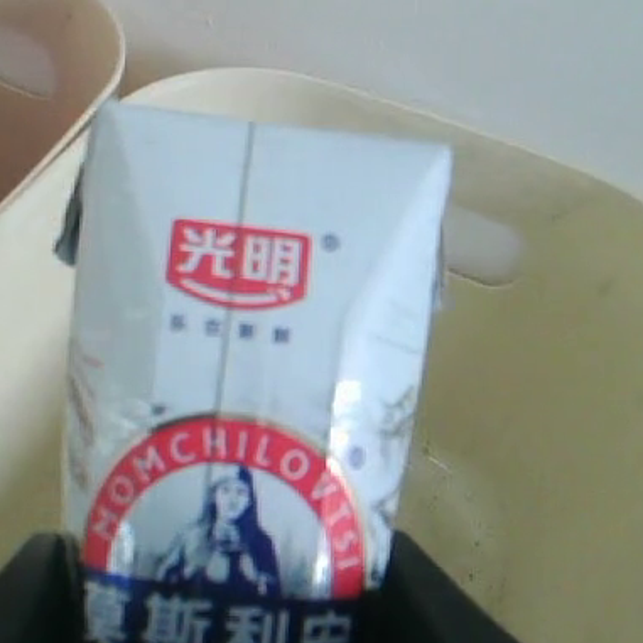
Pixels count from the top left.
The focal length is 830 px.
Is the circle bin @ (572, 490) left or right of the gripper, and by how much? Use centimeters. 11.1 centimeters to the right
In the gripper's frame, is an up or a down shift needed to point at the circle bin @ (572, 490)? down
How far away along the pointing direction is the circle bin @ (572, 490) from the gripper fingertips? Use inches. approximately 5.1 inches
